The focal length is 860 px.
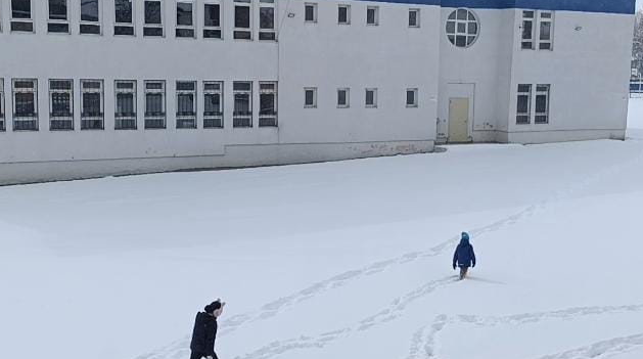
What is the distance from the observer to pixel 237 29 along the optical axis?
77.2 ft

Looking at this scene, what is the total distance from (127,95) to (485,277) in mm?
12463

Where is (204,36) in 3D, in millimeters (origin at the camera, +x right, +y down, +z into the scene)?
(-3102, -3838, 23233)

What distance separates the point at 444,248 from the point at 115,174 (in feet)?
34.7

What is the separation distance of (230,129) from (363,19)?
16.4 feet

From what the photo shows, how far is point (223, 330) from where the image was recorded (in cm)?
1161

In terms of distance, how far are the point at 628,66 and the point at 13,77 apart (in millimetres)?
19533

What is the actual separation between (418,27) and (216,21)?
6.13m

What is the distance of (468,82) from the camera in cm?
2762

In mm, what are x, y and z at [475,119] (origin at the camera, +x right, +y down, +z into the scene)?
(5097, -1991, 27950)

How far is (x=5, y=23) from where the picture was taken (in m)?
21.5

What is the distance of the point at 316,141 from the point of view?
80.8 feet

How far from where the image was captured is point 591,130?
94.9 feet

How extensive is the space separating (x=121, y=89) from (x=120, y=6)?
2.12 meters

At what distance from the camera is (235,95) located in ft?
77.7

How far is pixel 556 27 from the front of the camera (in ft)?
90.7

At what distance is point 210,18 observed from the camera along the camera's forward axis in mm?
23281

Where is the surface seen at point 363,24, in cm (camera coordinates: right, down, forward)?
(122, -449, 2470)
